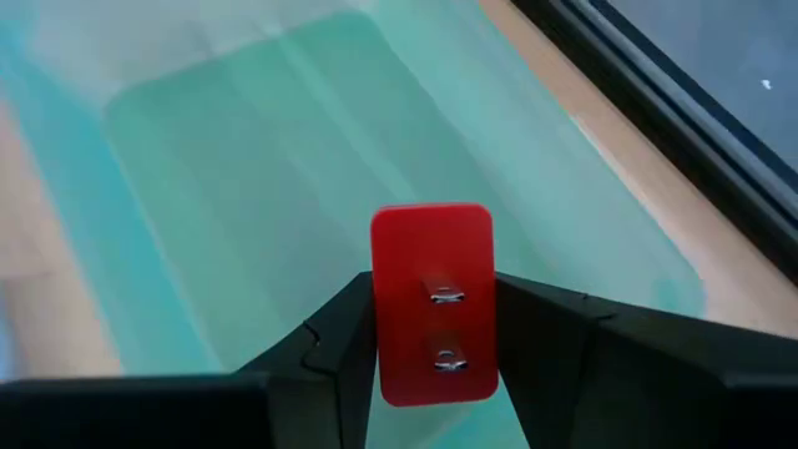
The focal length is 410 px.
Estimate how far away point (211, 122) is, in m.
0.219
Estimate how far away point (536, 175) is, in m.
0.236
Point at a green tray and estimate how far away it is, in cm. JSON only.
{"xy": [287, 162], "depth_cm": 21.7}
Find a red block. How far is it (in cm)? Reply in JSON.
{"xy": [434, 250], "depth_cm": 8.9}
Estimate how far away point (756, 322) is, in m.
0.225
